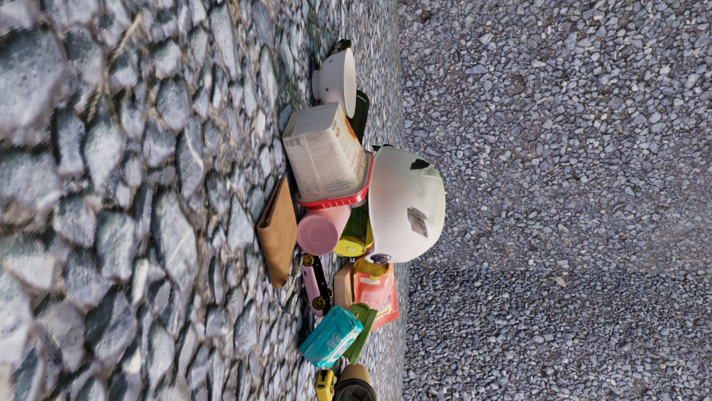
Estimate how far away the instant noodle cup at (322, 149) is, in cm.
74.5
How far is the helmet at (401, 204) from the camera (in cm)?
96.3
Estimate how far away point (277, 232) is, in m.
0.66
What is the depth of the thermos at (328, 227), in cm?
83.9
